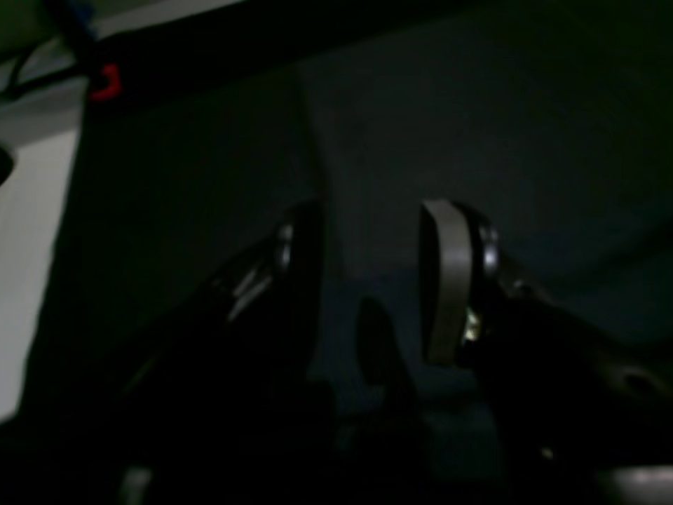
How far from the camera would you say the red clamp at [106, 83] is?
510 mm.
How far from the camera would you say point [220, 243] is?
304 mm.
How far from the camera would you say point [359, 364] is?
215 mm.
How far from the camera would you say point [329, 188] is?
307 mm.
